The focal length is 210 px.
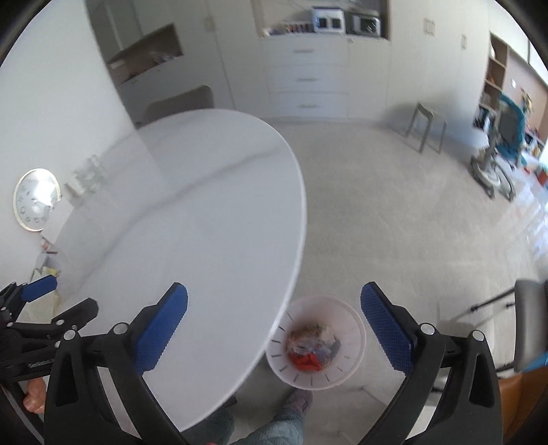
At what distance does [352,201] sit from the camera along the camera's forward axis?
1.33 meters

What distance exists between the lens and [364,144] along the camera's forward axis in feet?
5.49

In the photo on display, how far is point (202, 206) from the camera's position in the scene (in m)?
0.45

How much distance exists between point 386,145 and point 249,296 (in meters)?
1.92

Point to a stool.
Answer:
(425, 127)

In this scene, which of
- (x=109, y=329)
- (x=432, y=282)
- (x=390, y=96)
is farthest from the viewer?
(x=390, y=96)

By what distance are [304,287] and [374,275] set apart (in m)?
0.39

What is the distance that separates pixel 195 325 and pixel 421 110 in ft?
7.02

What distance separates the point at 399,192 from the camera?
52.06 inches

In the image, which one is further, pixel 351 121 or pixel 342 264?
pixel 351 121

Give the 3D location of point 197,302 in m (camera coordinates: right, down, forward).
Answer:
(-0.127, 0.130, 0.325)

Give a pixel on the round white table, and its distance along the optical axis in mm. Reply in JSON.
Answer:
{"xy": [206, 212], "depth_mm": 438}

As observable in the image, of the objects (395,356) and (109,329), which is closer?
(395,356)

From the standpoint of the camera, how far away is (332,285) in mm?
1035

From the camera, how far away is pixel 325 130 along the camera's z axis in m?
1.85

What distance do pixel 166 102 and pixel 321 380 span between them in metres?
1.31

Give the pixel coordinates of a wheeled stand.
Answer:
[497, 161]

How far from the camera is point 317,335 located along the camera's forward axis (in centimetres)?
62.0

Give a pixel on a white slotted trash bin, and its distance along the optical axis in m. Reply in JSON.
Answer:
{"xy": [353, 329], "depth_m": 0.492}

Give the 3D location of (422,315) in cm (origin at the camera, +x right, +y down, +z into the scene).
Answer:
(79.2, 47.3, 84.3)

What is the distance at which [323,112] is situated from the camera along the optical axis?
189.9 centimetres
